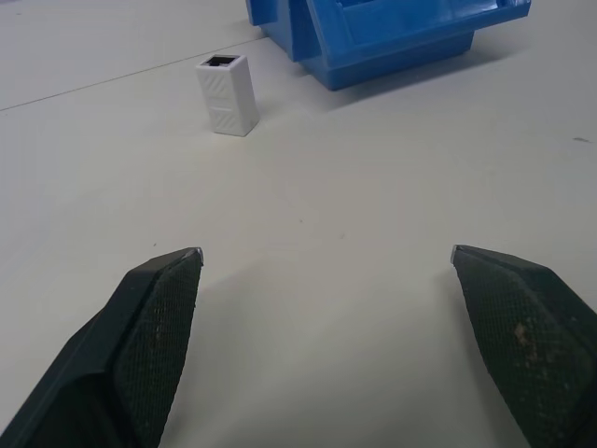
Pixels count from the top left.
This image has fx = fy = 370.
which nearer the point at (225,65) vs the point at (459,377):
the point at (459,377)
measured depth of the point at (275,244):
0.130 m
the point at (433,60) depth:
0.222 m
the point at (471,249) distance to camera:
0.093 m
depth at the point at (427,48):
0.209 m
the point at (275,244) to the point at (459,377) straight line:
0.069 m
